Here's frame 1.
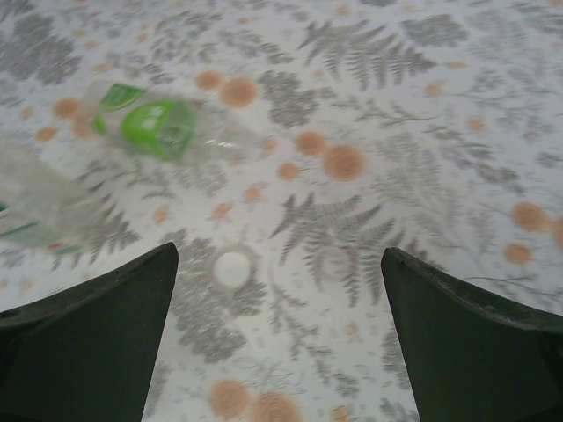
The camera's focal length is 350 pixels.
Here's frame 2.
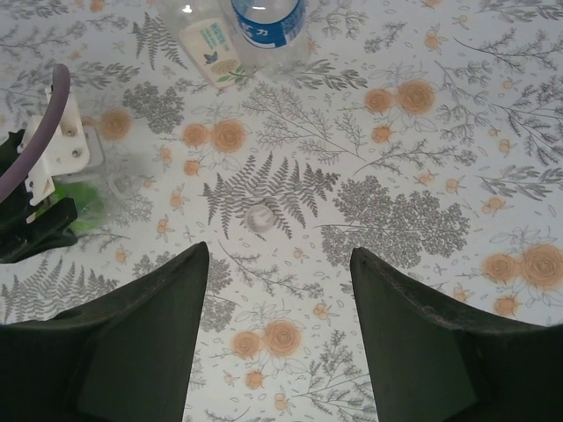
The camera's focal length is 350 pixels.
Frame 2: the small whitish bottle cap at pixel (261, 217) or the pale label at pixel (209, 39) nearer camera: the pale label
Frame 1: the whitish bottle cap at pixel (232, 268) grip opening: 1.9 inches
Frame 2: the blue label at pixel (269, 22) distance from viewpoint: 11.6 inches
